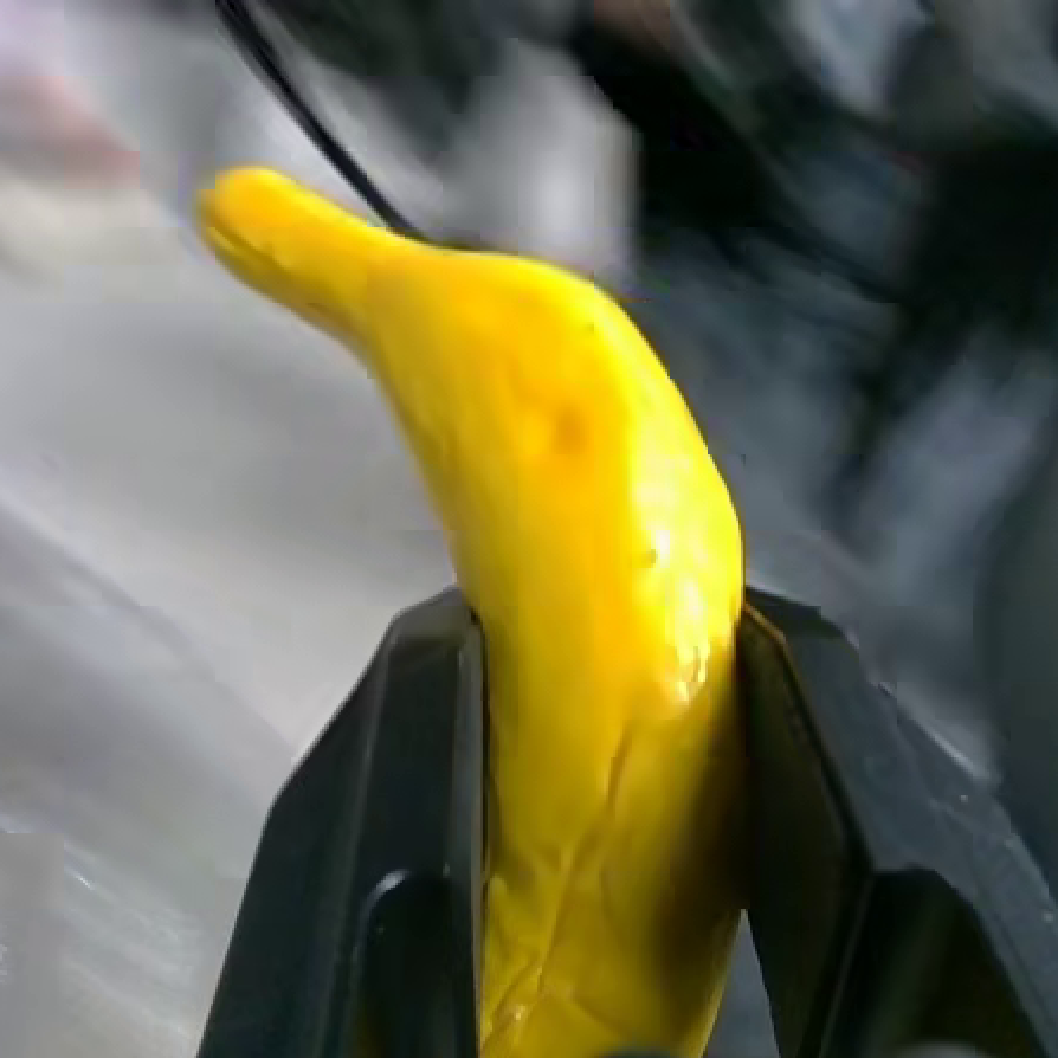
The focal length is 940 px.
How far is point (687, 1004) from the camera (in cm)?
7.7
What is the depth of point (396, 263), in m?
0.093
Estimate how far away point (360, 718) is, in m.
0.070
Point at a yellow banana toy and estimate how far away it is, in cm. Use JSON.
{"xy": [573, 484], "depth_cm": 7.7}
